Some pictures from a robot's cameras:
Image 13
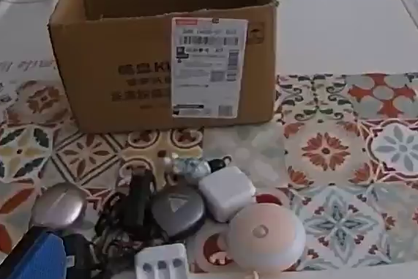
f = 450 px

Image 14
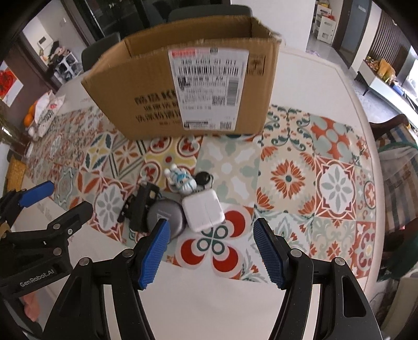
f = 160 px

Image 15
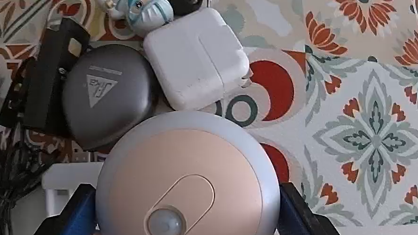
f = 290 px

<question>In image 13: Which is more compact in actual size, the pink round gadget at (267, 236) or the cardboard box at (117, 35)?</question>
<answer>the pink round gadget</answer>
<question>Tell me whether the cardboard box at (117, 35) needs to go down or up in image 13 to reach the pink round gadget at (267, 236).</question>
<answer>down</answer>
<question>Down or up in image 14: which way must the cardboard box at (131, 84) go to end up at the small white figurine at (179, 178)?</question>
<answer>down</answer>
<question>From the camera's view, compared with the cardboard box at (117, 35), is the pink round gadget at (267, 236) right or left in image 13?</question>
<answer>right</answer>
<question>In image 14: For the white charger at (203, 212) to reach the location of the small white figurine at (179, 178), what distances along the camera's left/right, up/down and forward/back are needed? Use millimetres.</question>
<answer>33mm to the left / 40mm up / 20mm forward</answer>
